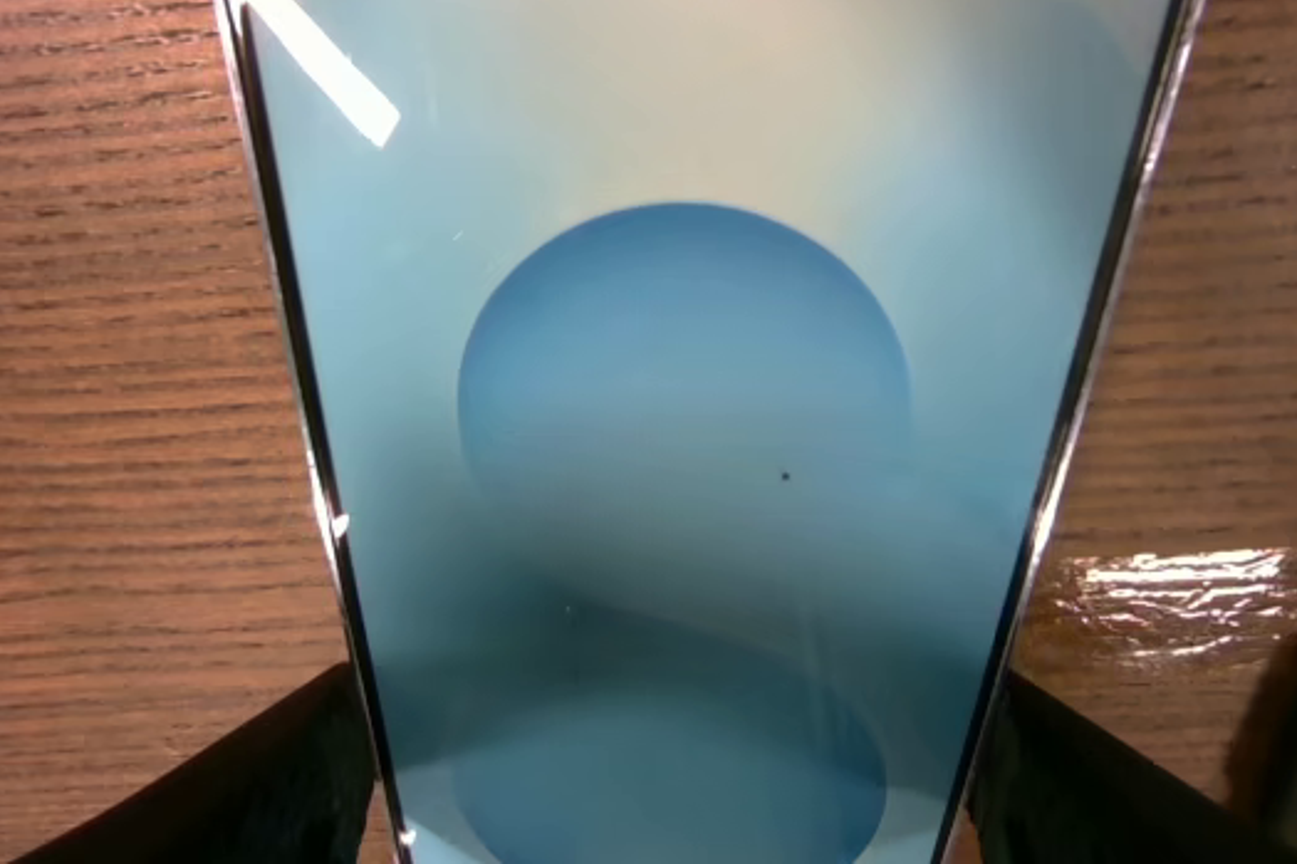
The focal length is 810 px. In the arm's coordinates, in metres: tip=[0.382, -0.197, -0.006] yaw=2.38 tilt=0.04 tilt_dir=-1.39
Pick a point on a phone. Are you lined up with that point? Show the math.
Phone: pixel (696, 216)
Spot straight below the gripper: (671, 704)
Gap right in the image ≈ 0.002 m
Gap up in the image ≈ 0.059 m
Image right, in the arm's axes = (cos(yaw), sin(yaw)) = (cos(2.38), sin(2.38)) = (-0.724, 0.690)
Image up, in the arm's axes = (-sin(yaw), cos(yaw)) = (-0.690, -0.724)
Move = gap right * image right + gap up * image up = 0.002 * (-0.724, 0.690) + 0.059 * (-0.690, -0.724) = (-0.042, -0.041) m
Target = tip + move = (0.382, -0.197) + (-0.042, -0.041) = (0.340, -0.238) m
Distance to move = sqrt((-0.042)^2 + (-0.041)^2) = 0.059 m
Lined up (within 0.02 m)? 0.059 >= 0.02, so no
